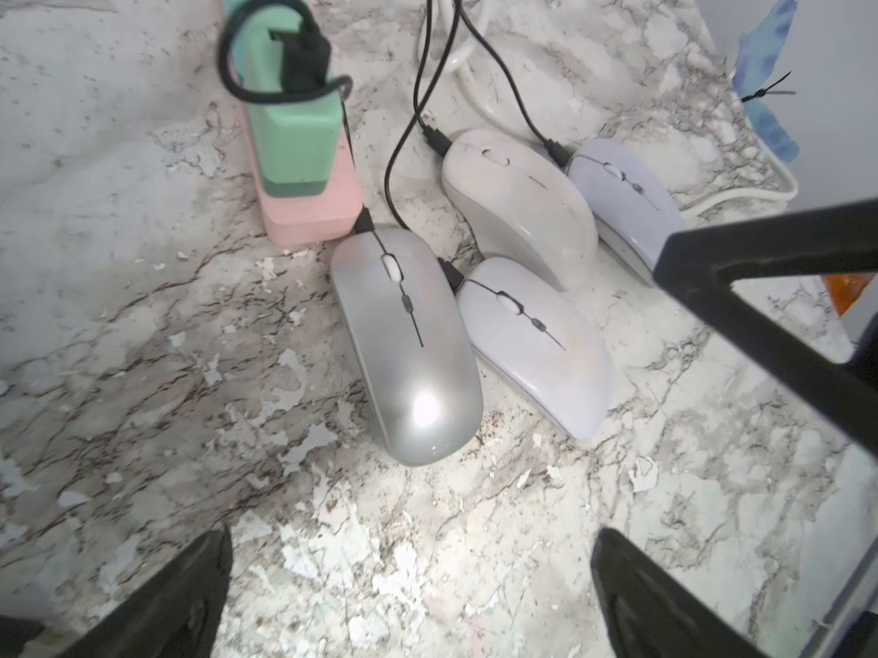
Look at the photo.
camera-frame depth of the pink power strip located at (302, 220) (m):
0.160
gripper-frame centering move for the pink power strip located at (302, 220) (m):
left by 0.044; up by 0.057
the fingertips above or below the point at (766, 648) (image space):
above
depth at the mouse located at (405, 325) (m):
0.168
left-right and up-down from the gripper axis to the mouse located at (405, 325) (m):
right by 0.000; up by 0.016
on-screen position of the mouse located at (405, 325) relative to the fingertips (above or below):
above
